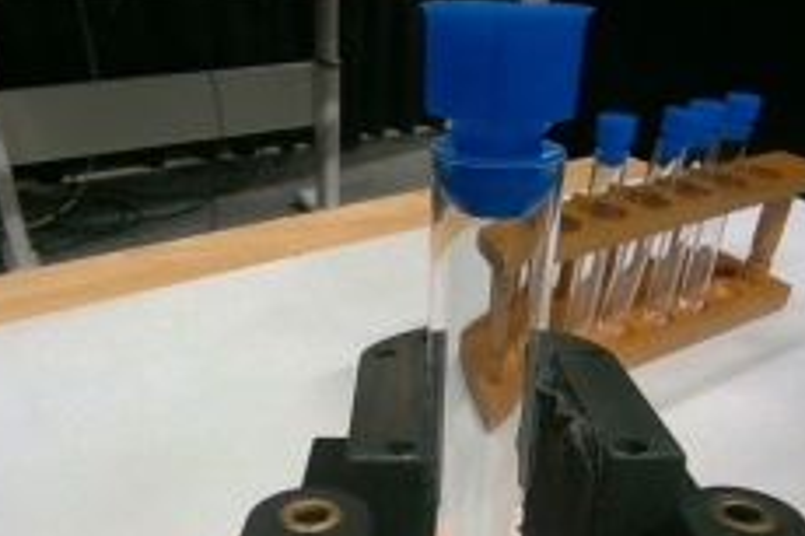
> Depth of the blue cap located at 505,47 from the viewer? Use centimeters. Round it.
6 cm
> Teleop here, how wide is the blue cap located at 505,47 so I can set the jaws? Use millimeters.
12 mm
